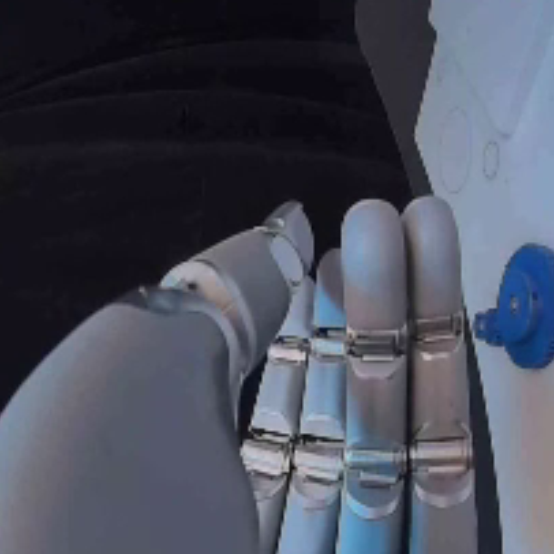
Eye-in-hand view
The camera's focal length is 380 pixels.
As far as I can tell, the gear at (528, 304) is 19.8 centimeters from the camera.
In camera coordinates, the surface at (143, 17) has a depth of 103.9 centimeters.
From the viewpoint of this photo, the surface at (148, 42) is 108.1 centimeters away.
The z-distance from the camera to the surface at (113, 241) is 69.1 centimeters.
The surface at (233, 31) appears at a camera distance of 103.9 centimeters.
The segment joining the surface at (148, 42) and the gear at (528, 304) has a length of 120.4 centimeters.
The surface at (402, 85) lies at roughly 45.1 centimeters from the camera.
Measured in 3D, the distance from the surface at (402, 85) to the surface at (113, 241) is 55.5 centimeters.
